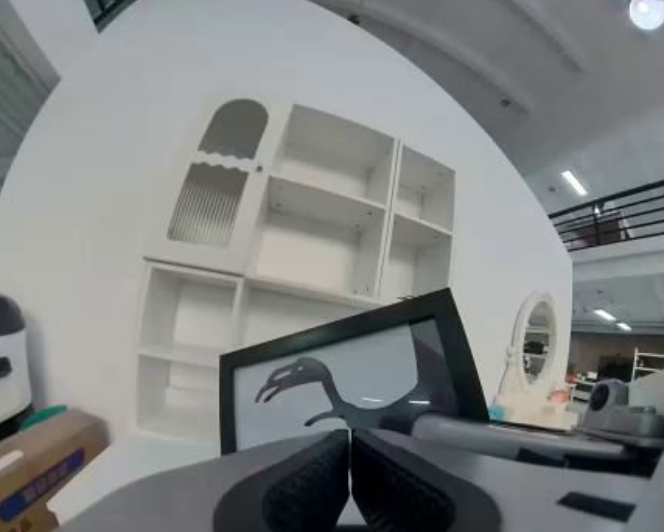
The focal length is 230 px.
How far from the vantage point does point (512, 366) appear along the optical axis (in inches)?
43.47

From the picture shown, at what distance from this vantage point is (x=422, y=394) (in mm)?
117

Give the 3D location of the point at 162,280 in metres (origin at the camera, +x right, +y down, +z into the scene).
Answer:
(-0.531, 0.027, 0.658)

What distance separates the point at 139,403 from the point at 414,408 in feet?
2.579

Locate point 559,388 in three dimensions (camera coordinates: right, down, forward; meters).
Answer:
(1.809, 0.880, 1.200)

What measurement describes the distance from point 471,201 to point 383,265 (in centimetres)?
94.7

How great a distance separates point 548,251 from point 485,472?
2186 millimetres

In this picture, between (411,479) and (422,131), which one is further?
(422,131)

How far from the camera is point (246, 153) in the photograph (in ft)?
2.314

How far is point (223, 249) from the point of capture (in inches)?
24.74

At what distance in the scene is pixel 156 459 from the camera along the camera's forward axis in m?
0.568

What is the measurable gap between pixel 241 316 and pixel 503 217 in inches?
64.18

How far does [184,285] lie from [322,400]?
0.858 m

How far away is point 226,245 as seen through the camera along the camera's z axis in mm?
636

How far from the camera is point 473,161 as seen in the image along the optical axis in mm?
1379

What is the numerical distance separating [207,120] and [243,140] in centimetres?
15.5

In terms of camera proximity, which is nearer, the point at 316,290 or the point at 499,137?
the point at 316,290

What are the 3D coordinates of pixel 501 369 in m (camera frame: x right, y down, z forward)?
(1.029, 0.588, 1.110)

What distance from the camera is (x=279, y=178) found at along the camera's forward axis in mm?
726

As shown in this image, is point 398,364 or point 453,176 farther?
point 453,176

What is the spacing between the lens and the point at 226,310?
0.826m

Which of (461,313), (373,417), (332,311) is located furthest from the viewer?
(461,313)

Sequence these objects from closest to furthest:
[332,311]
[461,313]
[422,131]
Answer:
[332,311] → [461,313] → [422,131]
